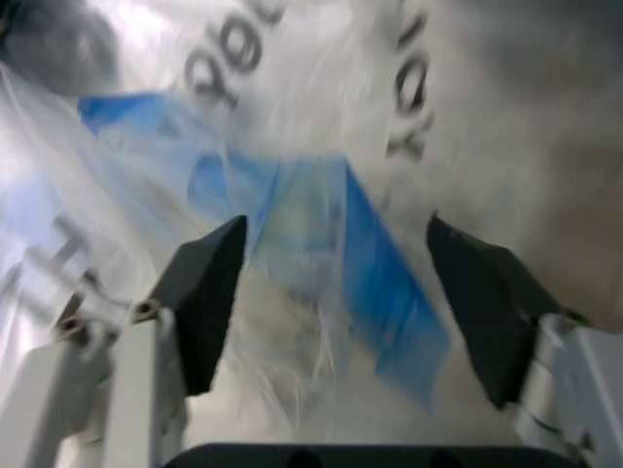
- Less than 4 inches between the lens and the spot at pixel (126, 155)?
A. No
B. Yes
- A.
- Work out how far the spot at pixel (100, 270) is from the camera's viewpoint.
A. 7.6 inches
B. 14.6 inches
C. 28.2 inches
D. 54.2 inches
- A.
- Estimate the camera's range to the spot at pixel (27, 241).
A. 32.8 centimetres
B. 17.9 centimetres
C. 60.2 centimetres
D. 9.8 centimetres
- B.
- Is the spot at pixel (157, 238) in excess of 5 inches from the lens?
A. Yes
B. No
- A.
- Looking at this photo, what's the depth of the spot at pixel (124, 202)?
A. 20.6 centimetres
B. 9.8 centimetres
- A.
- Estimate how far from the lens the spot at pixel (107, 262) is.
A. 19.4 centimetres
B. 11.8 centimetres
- A.
